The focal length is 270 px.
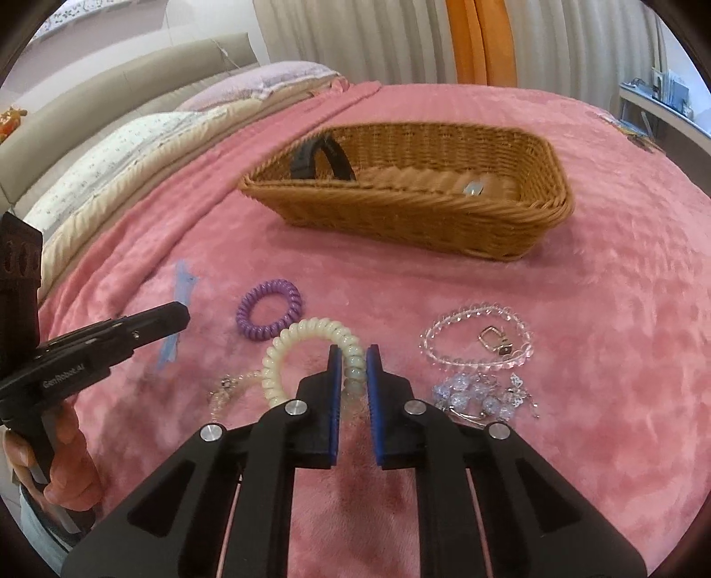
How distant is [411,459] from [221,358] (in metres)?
0.15

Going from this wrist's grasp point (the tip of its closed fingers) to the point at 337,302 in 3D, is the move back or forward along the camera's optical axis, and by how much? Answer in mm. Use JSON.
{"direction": "forward", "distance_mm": 60}

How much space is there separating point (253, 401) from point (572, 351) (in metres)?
0.20

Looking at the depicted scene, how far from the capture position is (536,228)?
13.6 centimetres

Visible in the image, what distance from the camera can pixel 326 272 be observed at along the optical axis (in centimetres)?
21.2

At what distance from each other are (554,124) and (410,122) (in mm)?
454

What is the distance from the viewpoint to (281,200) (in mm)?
223

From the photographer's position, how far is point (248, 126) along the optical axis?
0.64m

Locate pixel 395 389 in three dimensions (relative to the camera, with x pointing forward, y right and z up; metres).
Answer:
(0.091, 0.014, -0.035)

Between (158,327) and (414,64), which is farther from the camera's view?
(414,64)

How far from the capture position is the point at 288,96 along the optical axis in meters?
0.79

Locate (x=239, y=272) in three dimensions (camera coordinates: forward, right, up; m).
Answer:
(0.238, -0.106, 0.016)

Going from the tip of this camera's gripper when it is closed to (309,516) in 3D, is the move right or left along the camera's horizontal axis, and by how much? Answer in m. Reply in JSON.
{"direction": "left", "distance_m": 0.023}

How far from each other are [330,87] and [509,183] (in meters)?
1.15

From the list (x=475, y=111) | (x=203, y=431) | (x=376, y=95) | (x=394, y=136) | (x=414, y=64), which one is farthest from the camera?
(x=414, y=64)

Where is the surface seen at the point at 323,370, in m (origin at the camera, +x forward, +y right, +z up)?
(0.155, -0.018, -0.047)

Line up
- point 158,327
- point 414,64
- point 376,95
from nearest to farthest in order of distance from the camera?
point 158,327, point 376,95, point 414,64

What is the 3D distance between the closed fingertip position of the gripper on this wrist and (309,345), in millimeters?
50

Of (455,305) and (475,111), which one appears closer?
(455,305)

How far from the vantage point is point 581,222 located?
0.19 m

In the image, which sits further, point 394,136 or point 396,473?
point 394,136

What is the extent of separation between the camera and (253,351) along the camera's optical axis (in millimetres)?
175

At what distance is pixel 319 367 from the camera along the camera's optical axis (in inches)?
6.16

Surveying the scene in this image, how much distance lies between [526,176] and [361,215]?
0.600 feet

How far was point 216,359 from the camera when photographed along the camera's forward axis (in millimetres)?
174

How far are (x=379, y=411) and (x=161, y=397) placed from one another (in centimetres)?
17.5

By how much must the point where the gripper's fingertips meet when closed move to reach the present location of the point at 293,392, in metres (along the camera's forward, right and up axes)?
(0.018, -0.036, -0.023)
